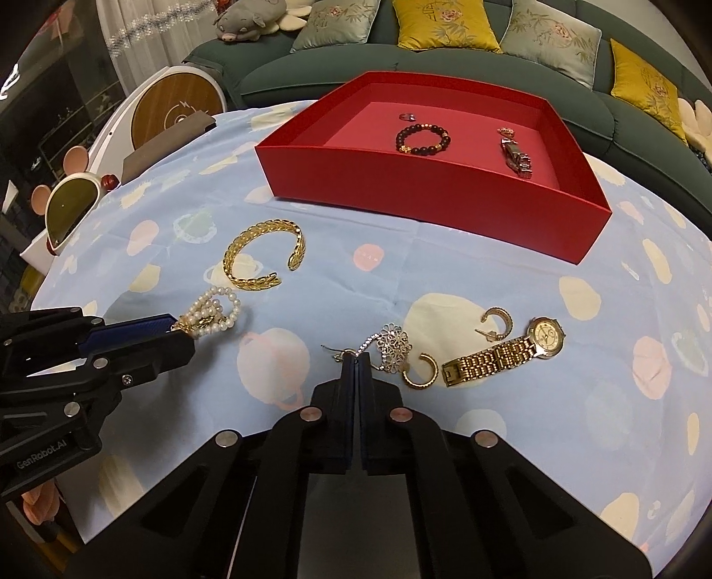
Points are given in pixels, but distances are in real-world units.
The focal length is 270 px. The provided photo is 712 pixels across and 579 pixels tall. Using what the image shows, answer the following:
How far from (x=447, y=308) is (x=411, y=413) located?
0.234ft

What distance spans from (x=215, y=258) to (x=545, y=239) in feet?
0.740

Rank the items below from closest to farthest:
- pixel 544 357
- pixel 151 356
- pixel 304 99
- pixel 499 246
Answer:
pixel 151 356 < pixel 544 357 < pixel 499 246 < pixel 304 99

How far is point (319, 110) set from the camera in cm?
22.3

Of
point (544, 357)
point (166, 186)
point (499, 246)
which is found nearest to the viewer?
point (544, 357)

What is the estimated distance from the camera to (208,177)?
24.9 centimetres

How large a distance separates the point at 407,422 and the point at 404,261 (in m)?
0.101

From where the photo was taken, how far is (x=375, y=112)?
293mm

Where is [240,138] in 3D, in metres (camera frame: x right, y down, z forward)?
(-0.159, -0.205, 0.310)

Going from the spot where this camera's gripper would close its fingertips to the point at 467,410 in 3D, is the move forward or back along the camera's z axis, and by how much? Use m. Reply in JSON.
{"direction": "back", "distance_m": 0.022}

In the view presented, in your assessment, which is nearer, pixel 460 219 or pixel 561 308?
pixel 561 308

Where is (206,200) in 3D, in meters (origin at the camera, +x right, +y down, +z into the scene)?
(-0.147, -0.087, 0.231)

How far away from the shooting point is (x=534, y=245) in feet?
0.476

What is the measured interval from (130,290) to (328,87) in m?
0.901

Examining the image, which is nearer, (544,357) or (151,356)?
(151,356)

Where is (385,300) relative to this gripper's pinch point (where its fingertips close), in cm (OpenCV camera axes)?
(1.4, -3.0, 1.6)

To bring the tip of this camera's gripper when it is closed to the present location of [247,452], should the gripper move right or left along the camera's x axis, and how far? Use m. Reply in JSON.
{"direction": "left", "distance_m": 0.032}

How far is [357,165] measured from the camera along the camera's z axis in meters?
0.155

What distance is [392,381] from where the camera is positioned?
12.1cm

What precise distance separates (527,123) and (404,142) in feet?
0.596

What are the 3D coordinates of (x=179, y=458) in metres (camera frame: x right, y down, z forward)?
(-0.096, 0.092, 0.104)

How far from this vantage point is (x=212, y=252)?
0.187 metres

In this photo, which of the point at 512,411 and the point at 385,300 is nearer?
the point at 512,411

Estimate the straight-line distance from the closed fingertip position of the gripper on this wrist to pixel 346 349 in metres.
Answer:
0.010

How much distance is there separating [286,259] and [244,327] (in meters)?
0.051

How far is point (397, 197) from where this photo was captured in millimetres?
165

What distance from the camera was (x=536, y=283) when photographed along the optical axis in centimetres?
13.7
